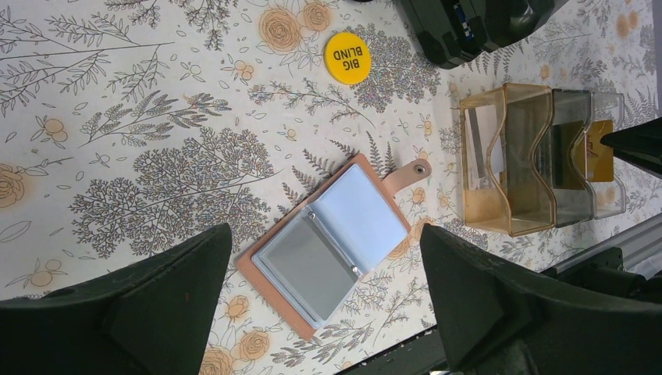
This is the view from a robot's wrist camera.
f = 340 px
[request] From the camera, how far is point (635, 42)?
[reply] roughly 22.9 in
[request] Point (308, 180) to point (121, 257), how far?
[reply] roughly 6.5 in
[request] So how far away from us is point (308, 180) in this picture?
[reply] roughly 12.5 in
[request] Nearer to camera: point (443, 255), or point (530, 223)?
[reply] point (443, 255)
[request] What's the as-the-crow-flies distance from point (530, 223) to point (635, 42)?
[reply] roughly 17.9 in
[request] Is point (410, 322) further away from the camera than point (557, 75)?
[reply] nope
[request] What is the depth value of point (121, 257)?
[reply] roughly 9.9 in
